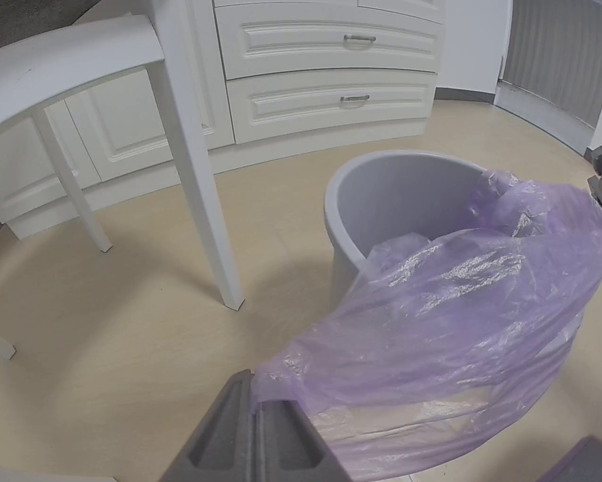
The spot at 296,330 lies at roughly 357 millimeters from the camera.
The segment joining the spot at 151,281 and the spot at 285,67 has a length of 621 millimeters.
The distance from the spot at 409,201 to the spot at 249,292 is 281 millimeters.
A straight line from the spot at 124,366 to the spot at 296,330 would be 277 millimeters long.
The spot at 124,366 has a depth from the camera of 283 millimeters.
